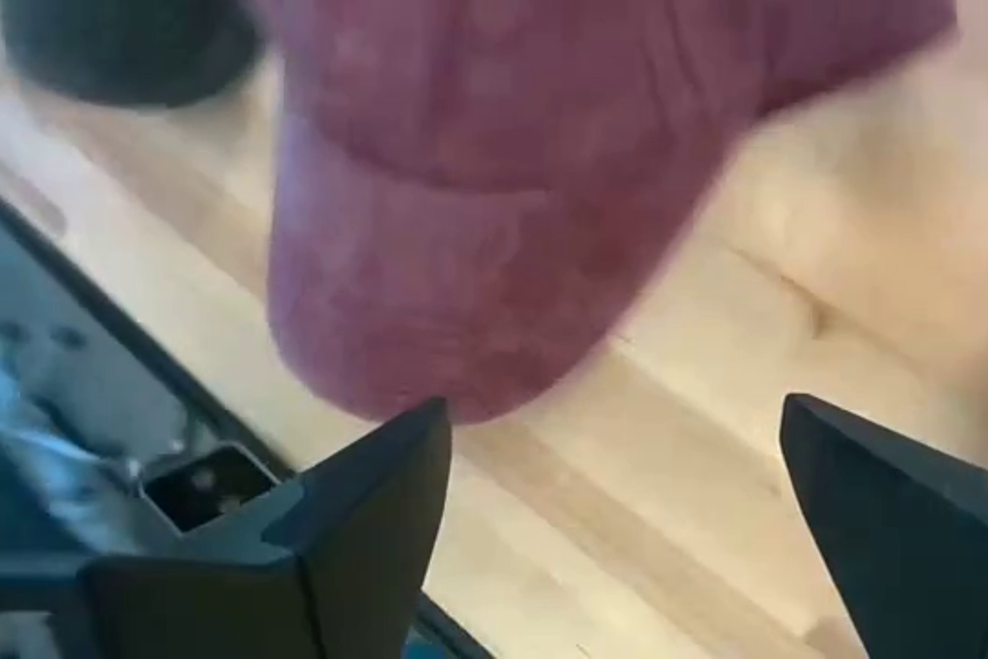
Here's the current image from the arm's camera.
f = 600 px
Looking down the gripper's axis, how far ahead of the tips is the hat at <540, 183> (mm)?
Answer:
~72 mm.
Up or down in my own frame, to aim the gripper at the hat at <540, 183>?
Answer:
Up.
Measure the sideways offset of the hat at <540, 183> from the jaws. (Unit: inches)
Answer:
Left: 0.8 in.
